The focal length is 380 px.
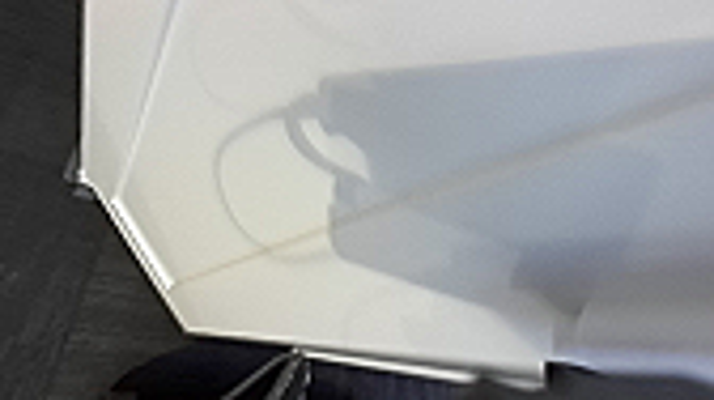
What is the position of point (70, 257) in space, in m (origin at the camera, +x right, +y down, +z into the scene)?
(-0.581, 0.097, 0.780)

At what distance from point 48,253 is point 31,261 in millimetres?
30

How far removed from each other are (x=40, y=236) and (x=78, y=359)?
259 mm

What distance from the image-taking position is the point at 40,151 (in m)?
0.81

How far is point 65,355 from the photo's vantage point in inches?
28.97

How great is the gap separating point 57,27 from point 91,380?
79.7 cm

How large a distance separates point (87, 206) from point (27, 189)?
10.7 centimetres

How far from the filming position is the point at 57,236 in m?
0.78

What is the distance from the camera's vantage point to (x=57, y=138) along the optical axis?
0.82m

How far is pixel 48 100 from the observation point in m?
0.84

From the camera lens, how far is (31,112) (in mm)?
812

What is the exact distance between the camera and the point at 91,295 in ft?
2.56

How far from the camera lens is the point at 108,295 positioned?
0.80m

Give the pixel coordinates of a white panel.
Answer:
(350, 159)

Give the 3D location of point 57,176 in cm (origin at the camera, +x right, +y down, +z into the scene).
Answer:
(-63.0, -7.3, 80.9)
